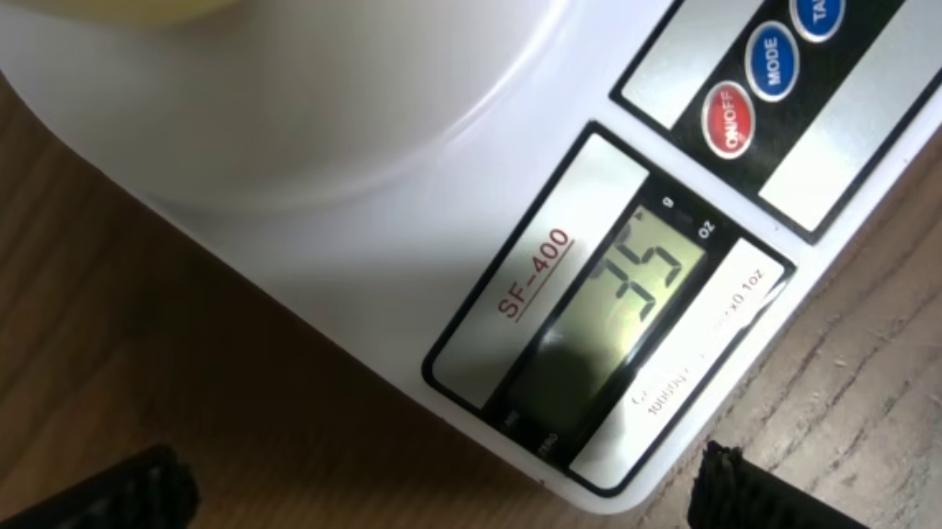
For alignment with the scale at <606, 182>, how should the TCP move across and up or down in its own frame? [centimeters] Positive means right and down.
[3.5, -4.4]

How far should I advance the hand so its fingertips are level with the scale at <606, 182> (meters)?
0.044

